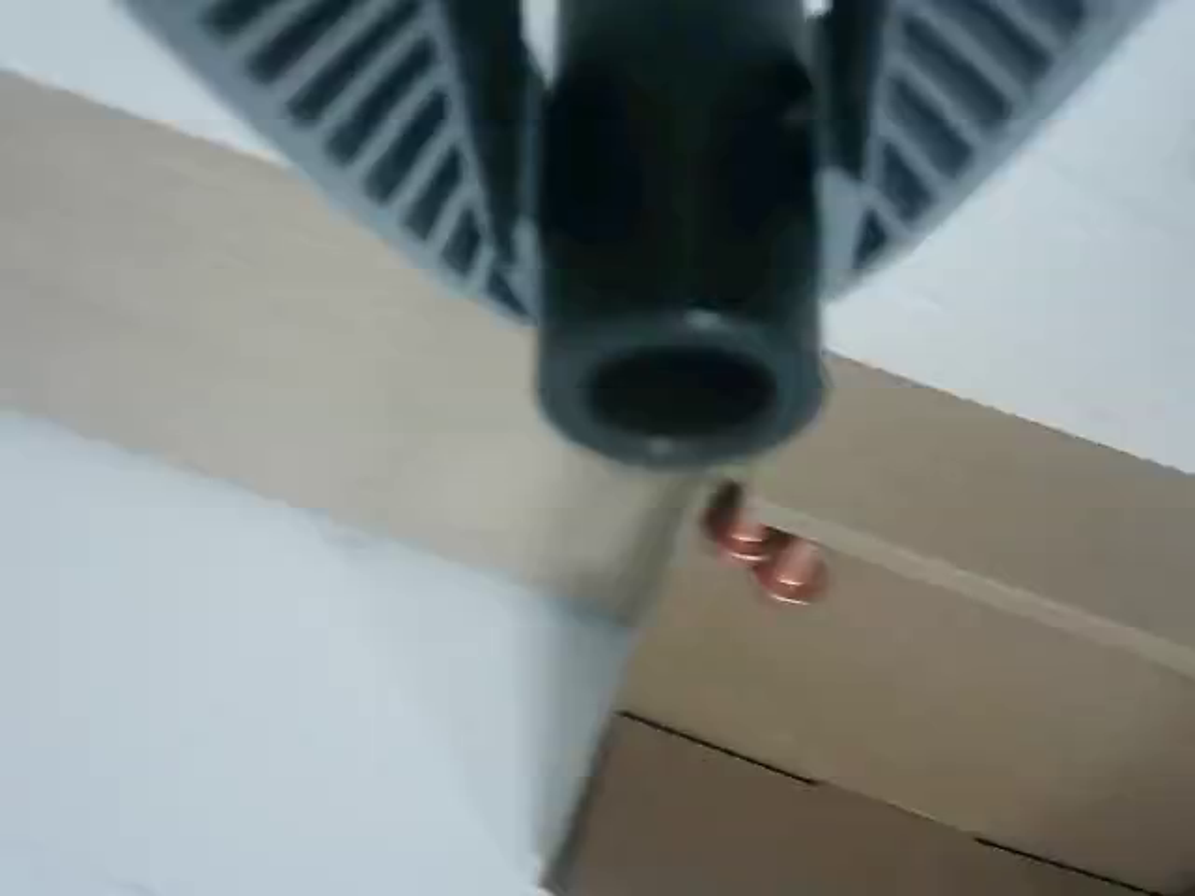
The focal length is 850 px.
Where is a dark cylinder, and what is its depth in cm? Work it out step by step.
Position in the image: (678, 150)
Endpoints: (542, 234), (816, 234)
Size in the image = 816 − 542 = 274 px
Real size ≈ 3.5 cm
Distance from the camera = focal length × real size ÷ size in the image = 850 × 3.5 ÷ 274 = 10.9 cm
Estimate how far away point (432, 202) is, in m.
0.100
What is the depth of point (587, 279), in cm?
10.4
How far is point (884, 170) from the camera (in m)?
0.097
